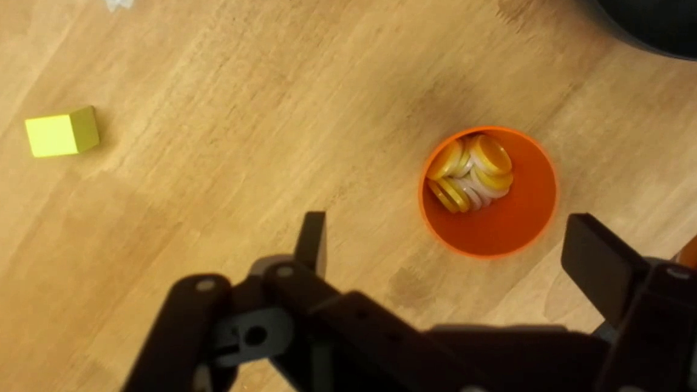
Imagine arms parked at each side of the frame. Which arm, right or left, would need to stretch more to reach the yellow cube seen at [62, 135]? right
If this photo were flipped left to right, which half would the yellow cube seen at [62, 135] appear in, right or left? right
